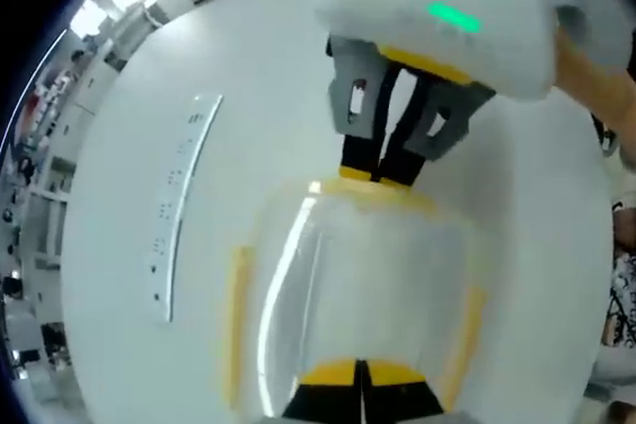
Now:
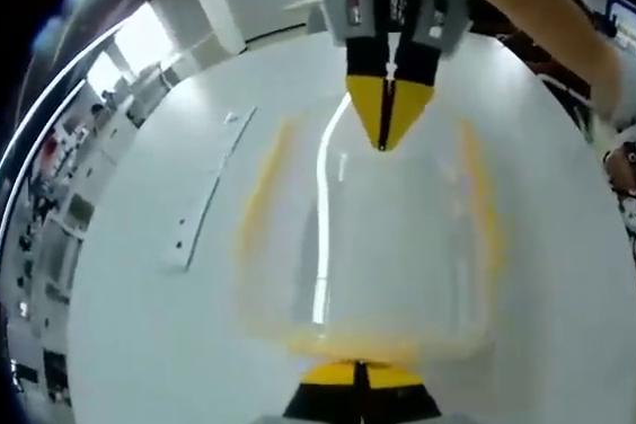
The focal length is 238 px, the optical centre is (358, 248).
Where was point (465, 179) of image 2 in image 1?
[461, 262]
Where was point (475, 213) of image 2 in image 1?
[458, 306]
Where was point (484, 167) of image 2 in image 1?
[488, 244]
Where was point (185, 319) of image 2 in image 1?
[182, 358]
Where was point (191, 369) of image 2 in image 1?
[196, 397]
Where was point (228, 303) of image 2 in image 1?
[219, 356]
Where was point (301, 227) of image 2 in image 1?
[279, 299]
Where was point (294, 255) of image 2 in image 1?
[274, 327]
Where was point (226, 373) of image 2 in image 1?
[227, 406]
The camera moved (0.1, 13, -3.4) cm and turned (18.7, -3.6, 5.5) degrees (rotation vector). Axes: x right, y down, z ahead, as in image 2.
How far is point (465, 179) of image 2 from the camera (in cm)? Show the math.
Same point in image 1: (461, 262)
Lens distortion: too large to triangulate
Depth by eye ≈ 20.8 cm
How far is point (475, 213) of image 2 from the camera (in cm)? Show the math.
Same point in image 1: (458, 306)
Lens distortion: too large to triangulate
Depth by eye ≈ 19.4 cm
